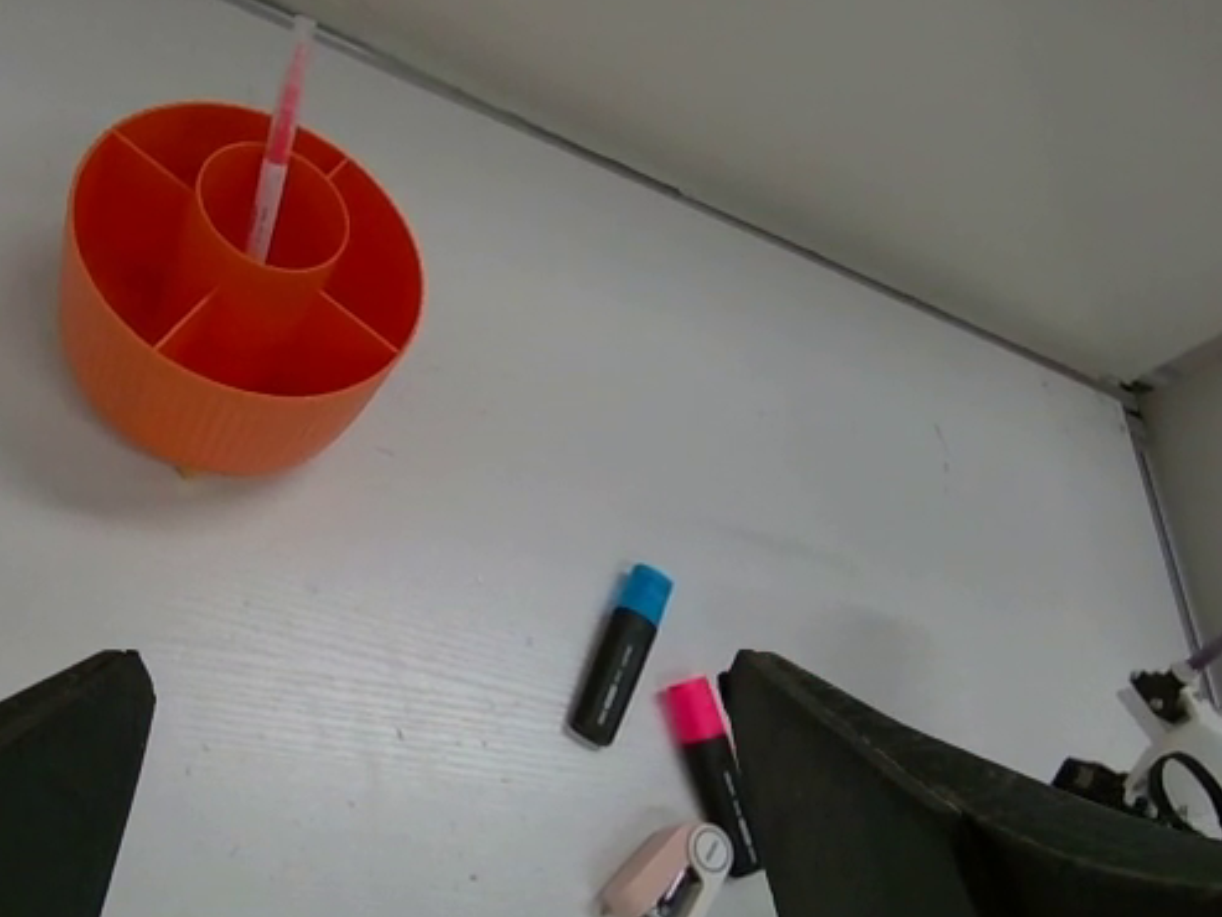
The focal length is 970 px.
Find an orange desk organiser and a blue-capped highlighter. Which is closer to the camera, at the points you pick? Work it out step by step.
Orange desk organiser: at (316, 315), depth ≈ 41.5 cm
Blue-capped highlighter: at (613, 672), depth ≈ 50.2 cm
Compare the depths: 41.5 < 50.2
Closer to the camera: orange desk organiser
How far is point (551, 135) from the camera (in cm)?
67.0
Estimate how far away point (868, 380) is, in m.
0.716
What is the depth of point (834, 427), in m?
0.678
